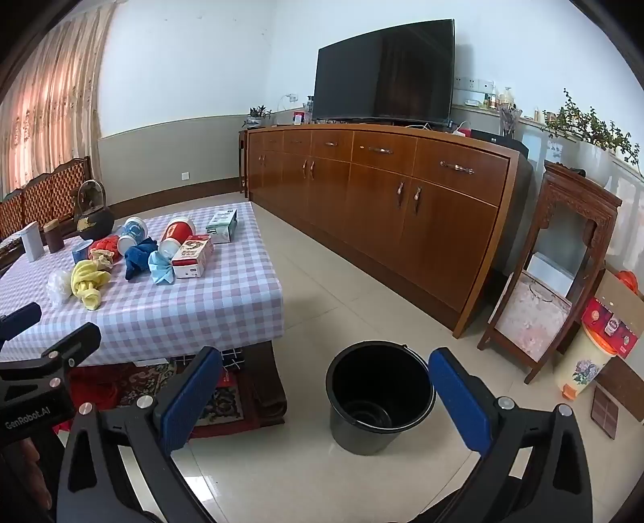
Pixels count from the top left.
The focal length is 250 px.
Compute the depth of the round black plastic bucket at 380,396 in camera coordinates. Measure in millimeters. 628 mm
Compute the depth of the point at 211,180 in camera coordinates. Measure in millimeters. 2515 mm
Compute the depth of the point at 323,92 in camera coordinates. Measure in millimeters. 1474 mm
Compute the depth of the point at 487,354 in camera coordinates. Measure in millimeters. 823 mm
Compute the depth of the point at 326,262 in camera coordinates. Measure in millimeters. 1370 mm
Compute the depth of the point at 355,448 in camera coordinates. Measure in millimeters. 494 mm
